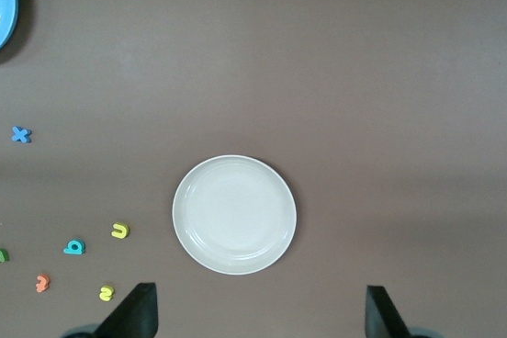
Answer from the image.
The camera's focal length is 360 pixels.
The plate at <233, 212> — how wide is it in reality? 0.199 m
